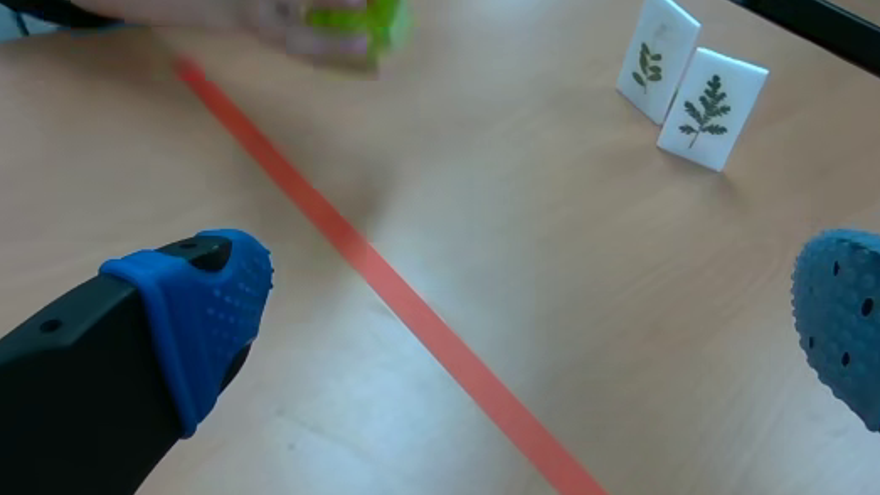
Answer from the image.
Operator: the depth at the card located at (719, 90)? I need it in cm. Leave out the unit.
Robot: 50.1
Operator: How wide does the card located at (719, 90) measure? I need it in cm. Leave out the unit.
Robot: 5.5
